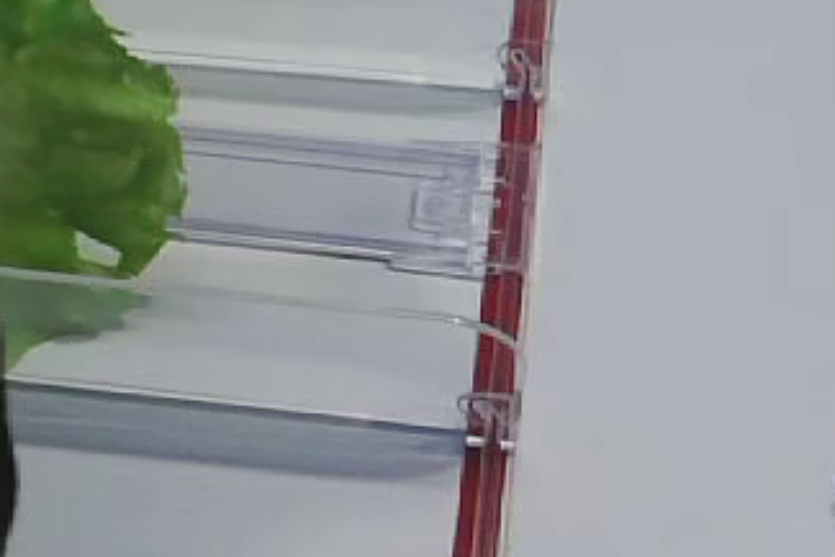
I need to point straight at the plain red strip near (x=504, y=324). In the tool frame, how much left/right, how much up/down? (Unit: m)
Right 0.017 m; down 0.104 m
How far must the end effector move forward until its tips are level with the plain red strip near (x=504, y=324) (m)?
Around 0.187 m
